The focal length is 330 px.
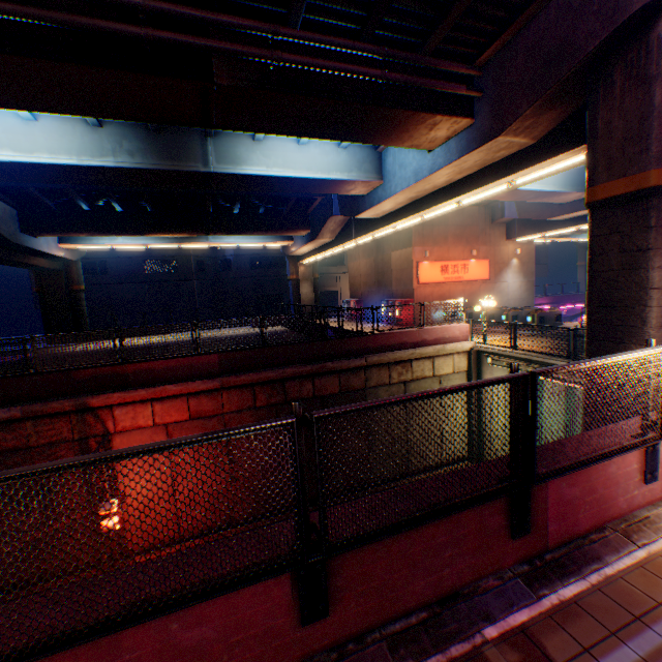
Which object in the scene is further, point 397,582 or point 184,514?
point 184,514

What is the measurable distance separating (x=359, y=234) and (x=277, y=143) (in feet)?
28.4

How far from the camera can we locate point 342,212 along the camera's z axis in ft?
62.7

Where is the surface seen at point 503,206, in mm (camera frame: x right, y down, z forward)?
(13349, -9661, 25656)

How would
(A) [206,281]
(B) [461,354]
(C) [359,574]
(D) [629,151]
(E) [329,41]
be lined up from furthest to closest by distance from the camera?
1. (A) [206,281]
2. (B) [461,354]
3. (E) [329,41]
4. (D) [629,151]
5. (C) [359,574]

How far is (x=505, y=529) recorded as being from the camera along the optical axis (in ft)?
11.7

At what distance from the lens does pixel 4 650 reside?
76.9 inches

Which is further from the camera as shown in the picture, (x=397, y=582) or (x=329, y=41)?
(x=329, y=41)

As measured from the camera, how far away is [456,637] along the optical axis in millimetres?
2975

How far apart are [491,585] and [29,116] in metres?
15.7

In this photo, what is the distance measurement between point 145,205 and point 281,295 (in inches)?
1136

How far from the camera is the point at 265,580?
2.67 m

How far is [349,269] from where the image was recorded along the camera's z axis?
35.3 m

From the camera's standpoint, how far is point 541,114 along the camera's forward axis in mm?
8328

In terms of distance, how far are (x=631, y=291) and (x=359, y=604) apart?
803cm

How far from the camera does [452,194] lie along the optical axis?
502 inches

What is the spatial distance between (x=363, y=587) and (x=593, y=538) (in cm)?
299

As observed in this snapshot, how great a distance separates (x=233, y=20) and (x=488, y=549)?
10.2m

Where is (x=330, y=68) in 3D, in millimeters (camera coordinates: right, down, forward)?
(-12, -6143, 7754)

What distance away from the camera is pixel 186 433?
12.4 metres

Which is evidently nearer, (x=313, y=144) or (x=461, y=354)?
(x=313, y=144)

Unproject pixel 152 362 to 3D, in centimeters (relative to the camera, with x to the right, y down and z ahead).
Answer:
(-643, 114, 1192)

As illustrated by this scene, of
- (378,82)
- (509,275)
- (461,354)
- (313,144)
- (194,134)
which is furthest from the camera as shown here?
(509,275)
